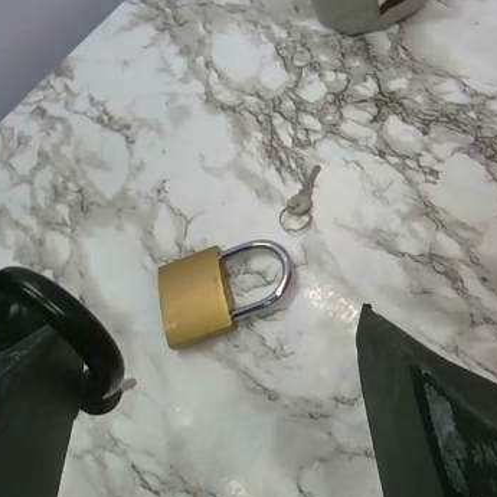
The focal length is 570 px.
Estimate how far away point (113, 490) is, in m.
0.385
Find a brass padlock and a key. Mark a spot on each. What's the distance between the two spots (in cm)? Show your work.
Brass padlock: pixel (196, 296), depth ~ 40.3 cm
Key: pixel (301, 202), depth ~ 42.0 cm
Gap across the image ~ 10.2 cm
Depth gap = 42.0 - 40.3 = 1.7 cm
Total distance = sqrt(gap across the image**2 + depth gap**2) = sqrt(10.2**2 + 1.7**2) = 10.3 cm
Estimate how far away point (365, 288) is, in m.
0.374
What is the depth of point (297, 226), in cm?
41.4
